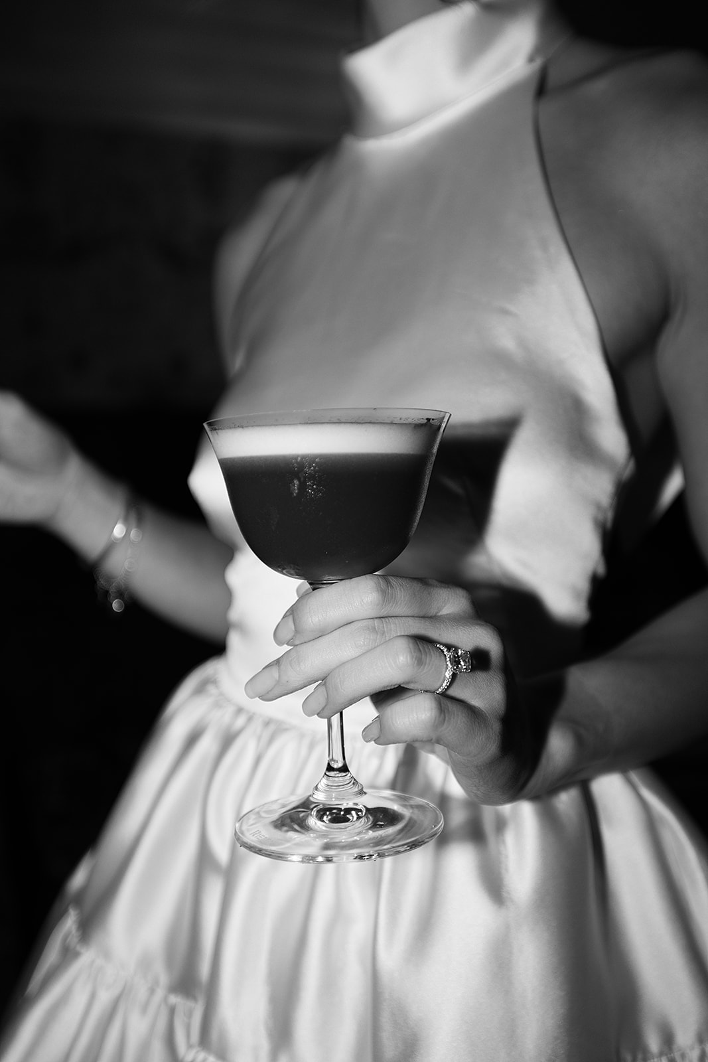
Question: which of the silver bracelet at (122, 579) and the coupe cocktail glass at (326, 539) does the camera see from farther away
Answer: Looks like the silver bracelet.

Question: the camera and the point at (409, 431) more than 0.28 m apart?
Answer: Yep

